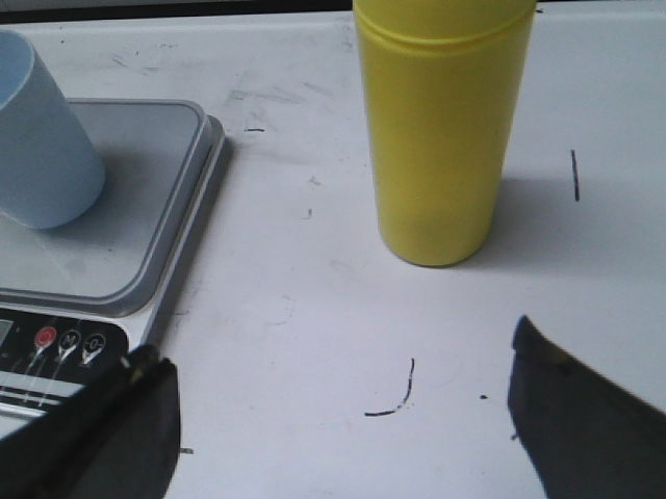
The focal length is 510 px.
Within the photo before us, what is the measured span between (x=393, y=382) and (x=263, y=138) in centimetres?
19.1

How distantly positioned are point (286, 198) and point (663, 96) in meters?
0.248

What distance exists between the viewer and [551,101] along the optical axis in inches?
13.33

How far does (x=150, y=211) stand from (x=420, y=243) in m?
0.150

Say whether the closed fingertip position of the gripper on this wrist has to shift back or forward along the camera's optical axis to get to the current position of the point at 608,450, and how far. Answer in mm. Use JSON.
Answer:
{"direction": "back", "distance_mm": 39}

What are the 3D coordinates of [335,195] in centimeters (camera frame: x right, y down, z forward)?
(0.4, -2.6, 32.2)

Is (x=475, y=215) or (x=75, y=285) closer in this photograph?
(x=475, y=215)

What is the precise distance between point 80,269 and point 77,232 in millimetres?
25

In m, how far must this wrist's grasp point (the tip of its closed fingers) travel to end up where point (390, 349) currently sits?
0.151

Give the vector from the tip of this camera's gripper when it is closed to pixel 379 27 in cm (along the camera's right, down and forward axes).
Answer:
(1.2, -9.6, 4.1)

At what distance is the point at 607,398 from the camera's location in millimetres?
84

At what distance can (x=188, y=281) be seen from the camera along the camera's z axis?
302mm

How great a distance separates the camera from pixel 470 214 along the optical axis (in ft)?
0.787

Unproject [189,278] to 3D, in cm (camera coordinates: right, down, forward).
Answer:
(-8.3, 2.4, 30.3)

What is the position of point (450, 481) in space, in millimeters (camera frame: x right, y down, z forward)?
(53, 107, 227)

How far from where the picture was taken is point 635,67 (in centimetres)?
34.4

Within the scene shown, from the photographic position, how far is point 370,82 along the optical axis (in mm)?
179

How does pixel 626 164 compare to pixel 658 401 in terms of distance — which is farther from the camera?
pixel 626 164

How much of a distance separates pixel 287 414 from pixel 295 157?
0.168 meters

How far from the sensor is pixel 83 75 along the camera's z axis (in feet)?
1.397

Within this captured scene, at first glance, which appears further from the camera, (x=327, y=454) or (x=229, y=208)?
(x=229, y=208)

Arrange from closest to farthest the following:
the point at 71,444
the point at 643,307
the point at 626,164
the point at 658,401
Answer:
the point at 71,444, the point at 658,401, the point at 643,307, the point at 626,164

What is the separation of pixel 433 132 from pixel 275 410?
0.156 m

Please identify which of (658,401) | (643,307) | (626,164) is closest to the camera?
(658,401)

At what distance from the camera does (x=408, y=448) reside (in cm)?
23.7

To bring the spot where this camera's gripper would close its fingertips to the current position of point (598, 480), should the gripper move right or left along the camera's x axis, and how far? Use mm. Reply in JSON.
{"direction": "right", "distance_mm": 39}

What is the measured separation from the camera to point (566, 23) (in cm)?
37.6
